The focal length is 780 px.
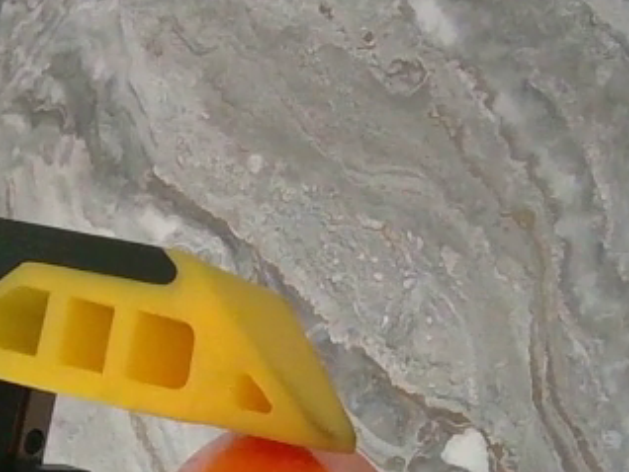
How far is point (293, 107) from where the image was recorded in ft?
1.261

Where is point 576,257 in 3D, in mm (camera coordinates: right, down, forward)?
(91, 8, 282)

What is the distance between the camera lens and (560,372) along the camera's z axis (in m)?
0.279

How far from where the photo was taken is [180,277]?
0.119 m

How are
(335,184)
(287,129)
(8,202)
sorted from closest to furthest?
(335,184) → (287,129) → (8,202)

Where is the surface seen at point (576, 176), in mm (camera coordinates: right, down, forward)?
(93, -21, 286)

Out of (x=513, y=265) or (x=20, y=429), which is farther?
(x=513, y=265)

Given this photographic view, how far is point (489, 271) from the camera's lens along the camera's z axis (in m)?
0.303

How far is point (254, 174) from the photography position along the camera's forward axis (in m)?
0.397

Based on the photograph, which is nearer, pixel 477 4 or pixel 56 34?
pixel 477 4

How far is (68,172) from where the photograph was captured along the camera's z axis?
1.704 feet

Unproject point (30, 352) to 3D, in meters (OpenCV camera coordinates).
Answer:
(-0.047, 0.019, 0.123)

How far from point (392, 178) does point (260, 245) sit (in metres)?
0.082

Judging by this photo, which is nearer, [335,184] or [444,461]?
[444,461]

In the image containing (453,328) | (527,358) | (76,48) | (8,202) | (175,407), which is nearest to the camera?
(175,407)

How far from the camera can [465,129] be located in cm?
31.9

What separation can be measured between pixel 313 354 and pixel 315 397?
11 mm

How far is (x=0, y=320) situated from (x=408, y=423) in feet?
0.726

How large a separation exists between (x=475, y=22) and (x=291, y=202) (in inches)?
4.58

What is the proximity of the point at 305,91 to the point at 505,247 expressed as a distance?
0.439 feet

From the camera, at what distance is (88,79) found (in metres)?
0.518

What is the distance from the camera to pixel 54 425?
1.599 feet

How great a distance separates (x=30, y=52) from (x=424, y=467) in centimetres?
44.4
